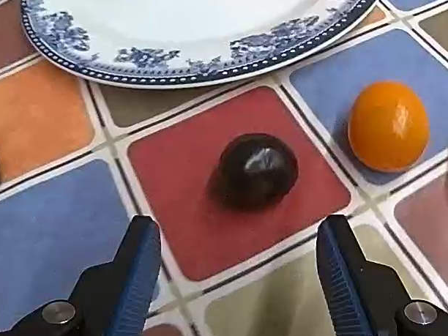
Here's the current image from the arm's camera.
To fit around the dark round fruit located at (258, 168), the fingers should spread 0.03 metres.
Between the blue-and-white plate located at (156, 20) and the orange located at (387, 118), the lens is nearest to the orange.
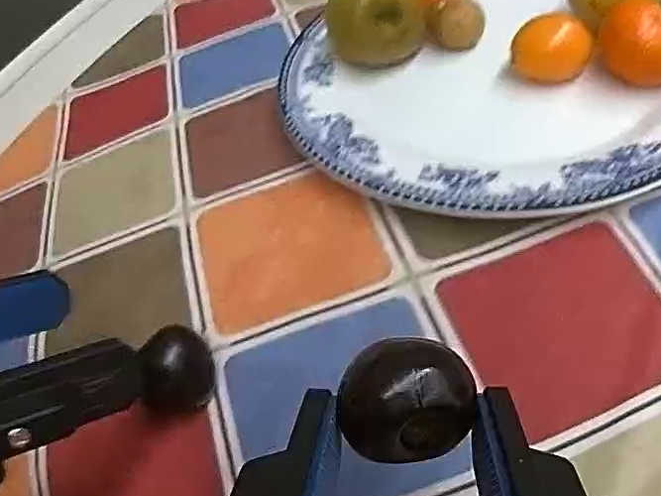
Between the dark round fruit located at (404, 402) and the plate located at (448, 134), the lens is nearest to the dark round fruit.
